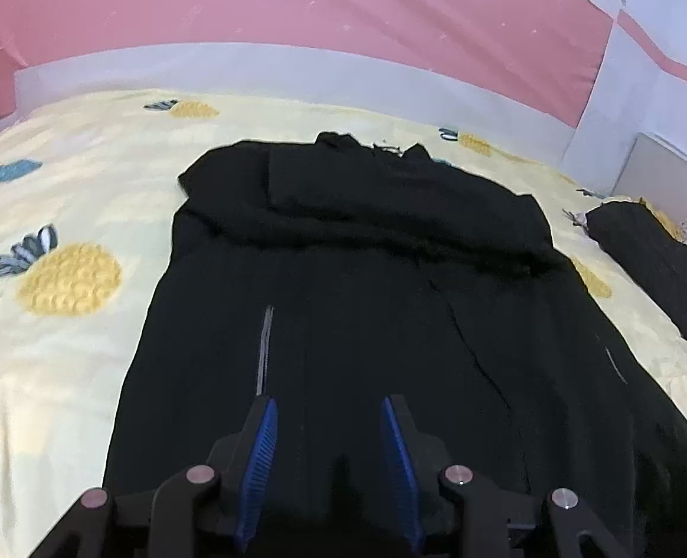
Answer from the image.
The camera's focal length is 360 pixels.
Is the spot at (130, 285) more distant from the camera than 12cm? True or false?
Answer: true
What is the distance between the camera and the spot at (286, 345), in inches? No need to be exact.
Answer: 9in
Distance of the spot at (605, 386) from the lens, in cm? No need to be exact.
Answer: 27cm
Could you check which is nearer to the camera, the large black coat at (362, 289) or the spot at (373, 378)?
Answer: the spot at (373, 378)
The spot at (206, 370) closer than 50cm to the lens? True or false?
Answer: true
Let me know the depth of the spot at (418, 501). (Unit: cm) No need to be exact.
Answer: 7cm
